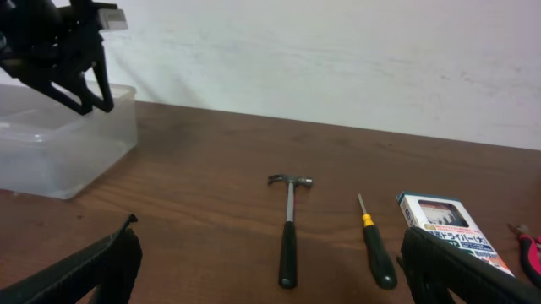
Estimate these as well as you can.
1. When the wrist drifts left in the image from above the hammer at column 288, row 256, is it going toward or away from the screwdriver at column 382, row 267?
Away from.
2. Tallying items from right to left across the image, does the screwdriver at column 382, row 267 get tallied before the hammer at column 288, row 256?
Yes.
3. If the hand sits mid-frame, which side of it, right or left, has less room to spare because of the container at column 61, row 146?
Left.
